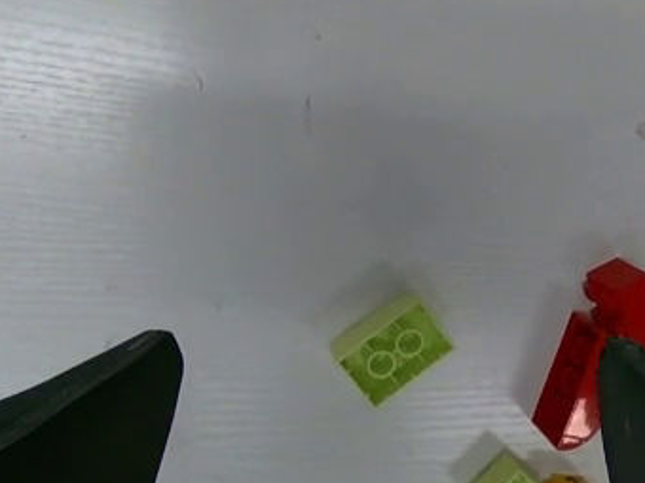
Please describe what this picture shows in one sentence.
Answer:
The picture shows a pale, lightly marked surface with lime-green, red and orange toy bricks on it, and dark gripper fingers at the left and right edges.
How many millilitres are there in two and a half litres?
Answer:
2500 millilitres
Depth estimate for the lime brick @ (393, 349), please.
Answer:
33.7 centimeters
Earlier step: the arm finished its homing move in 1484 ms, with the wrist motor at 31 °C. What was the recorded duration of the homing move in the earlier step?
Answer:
The homing move took 1484 ms.
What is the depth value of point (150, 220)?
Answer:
32.7 centimeters
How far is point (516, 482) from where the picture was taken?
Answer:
36.5 centimeters
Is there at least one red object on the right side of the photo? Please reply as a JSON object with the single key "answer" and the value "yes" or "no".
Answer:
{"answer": "yes"}
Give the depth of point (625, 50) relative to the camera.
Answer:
33.9 centimeters
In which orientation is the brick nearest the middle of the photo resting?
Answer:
Upside down, underside facing up
